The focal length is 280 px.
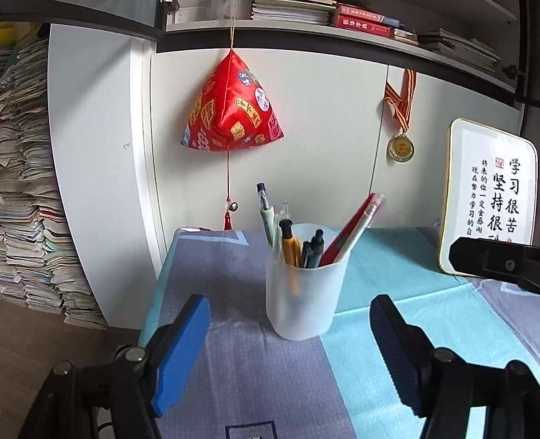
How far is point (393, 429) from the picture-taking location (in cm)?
16.1

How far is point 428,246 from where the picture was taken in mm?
409

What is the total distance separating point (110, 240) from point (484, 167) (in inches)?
30.63

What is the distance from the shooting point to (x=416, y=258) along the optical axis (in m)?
0.382

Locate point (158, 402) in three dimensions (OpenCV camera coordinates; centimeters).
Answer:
(-3.3, 5.2, 6.3)

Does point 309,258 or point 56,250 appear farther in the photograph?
point 56,250

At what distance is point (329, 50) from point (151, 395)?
2.075 feet

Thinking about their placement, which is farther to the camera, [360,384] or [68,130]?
[68,130]

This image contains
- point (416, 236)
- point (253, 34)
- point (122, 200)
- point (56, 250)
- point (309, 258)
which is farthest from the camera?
point (56, 250)

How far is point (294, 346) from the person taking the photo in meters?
0.247

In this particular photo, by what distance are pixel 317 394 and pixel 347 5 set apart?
855 millimetres

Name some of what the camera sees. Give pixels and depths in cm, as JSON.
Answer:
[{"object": "red pyramid ornament", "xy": [229, 112], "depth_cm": 40.1}, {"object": "medal", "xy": [400, 144], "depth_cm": 59.0}, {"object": "translucent white cup", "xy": [301, 293], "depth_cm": 22.8}]

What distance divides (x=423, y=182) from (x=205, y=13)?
2.282 ft

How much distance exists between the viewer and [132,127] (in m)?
0.488

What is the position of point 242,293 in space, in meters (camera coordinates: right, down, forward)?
(-0.032, 0.085, 0.312)

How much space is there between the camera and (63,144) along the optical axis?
0.479 m

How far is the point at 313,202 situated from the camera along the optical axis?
0.661 m

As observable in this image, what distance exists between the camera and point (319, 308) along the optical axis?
24.2 centimetres
